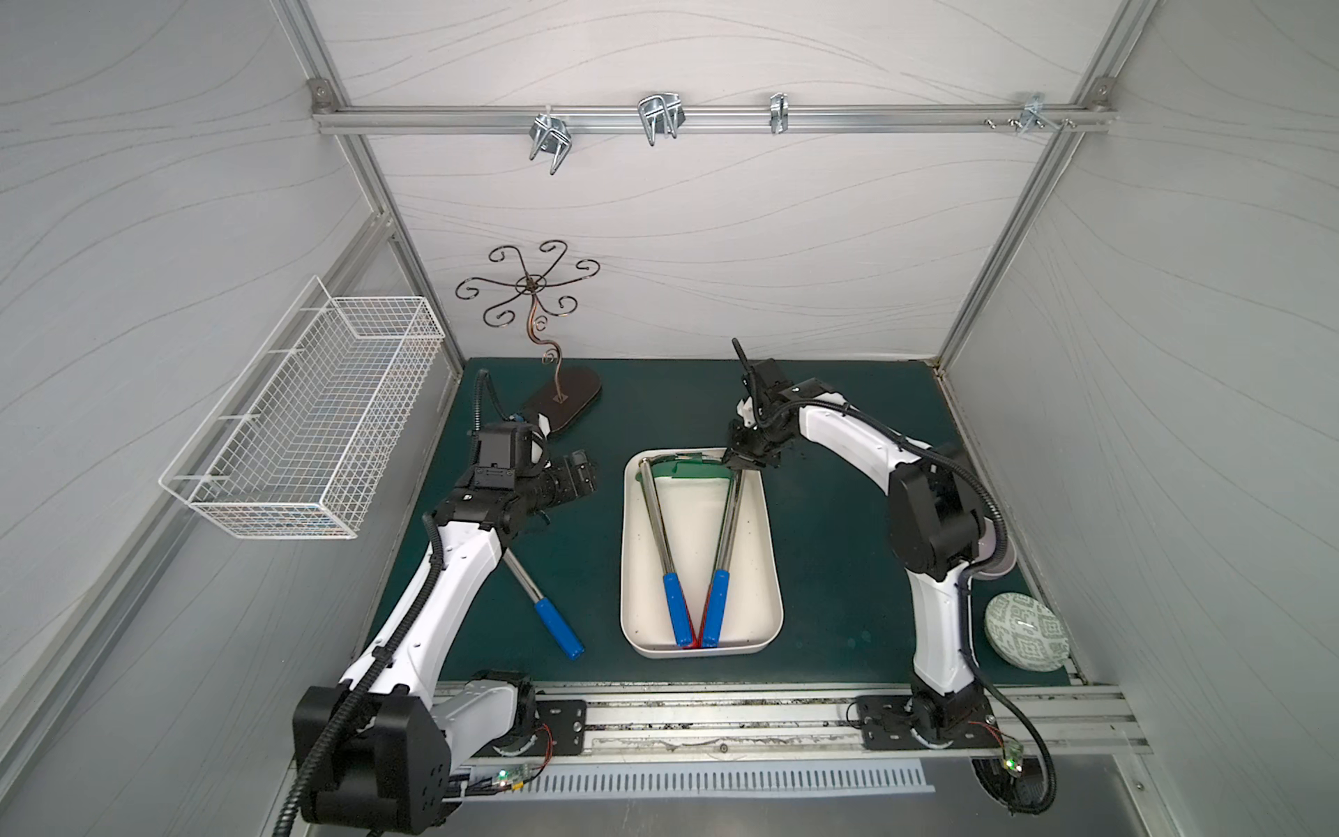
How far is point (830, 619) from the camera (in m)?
0.86
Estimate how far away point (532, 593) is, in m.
0.86
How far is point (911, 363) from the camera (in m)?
1.27
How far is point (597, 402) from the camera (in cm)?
116.6
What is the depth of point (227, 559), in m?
0.63
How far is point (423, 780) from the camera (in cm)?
40.4
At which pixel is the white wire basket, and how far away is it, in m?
(305, 441), 0.700 m
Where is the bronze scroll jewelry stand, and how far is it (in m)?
(547, 273), 0.948 m
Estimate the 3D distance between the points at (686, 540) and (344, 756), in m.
0.60
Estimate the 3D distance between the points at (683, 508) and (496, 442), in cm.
45.5
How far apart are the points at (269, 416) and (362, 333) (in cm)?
21.4
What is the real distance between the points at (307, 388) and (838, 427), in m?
0.74
